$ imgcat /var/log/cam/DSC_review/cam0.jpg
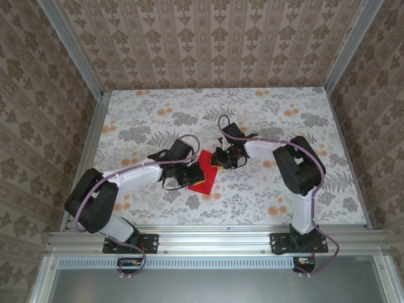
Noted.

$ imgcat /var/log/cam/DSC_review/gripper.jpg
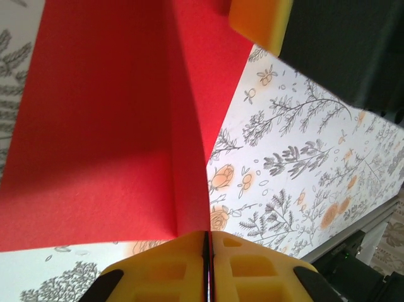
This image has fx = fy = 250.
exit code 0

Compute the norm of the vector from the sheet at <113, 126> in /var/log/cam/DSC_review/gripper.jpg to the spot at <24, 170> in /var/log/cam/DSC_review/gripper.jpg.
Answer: About 3.8cm
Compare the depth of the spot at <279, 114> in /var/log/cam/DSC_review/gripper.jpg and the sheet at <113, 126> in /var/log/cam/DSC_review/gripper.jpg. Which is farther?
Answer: The spot at <279, 114> in /var/log/cam/DSC_review/gripper.jpg
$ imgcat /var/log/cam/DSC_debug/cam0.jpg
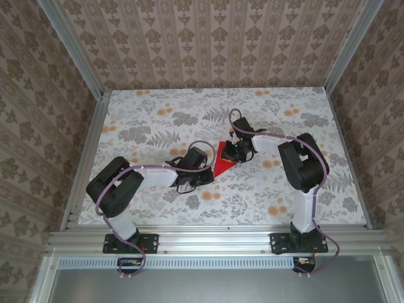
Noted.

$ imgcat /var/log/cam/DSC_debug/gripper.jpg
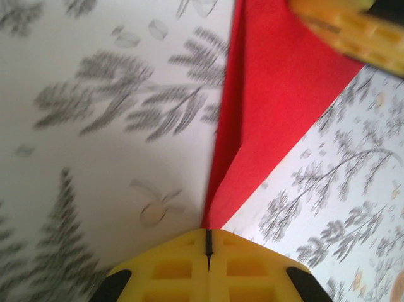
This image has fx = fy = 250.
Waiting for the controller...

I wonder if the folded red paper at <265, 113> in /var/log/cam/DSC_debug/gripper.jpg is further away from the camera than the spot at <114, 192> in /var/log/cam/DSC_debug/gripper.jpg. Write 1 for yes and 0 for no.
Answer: 1
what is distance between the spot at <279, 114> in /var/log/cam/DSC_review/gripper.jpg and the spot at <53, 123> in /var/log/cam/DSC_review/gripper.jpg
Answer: About 14.3cm
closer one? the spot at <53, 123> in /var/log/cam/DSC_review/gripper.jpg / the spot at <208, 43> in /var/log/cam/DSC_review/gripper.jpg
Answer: The spot at <53, 123> in /var/log/cam/DSC_review/gripper.jpg
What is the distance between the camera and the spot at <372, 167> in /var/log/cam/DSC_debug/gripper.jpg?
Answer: About 17.0cm
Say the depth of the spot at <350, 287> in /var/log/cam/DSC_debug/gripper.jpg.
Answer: About 18.2cm
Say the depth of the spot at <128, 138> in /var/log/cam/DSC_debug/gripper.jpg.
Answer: About 7.4cm
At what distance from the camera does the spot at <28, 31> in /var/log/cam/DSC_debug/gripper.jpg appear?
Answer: About 5.7cm
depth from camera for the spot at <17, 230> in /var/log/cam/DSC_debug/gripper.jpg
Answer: About 6.2cm
